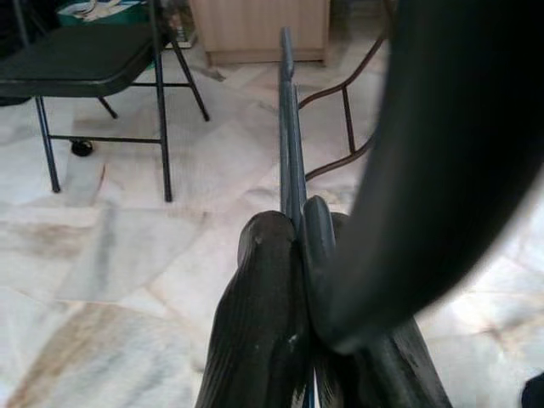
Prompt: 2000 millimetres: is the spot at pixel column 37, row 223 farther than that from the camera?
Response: no

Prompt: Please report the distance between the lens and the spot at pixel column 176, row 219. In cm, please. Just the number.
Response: 103.2

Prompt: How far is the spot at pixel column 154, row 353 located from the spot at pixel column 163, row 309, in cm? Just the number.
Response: 10.3

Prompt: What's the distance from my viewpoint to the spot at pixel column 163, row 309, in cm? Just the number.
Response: 85.7

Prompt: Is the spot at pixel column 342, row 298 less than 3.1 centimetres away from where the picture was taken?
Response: no

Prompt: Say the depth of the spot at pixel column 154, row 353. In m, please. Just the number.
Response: 0.793

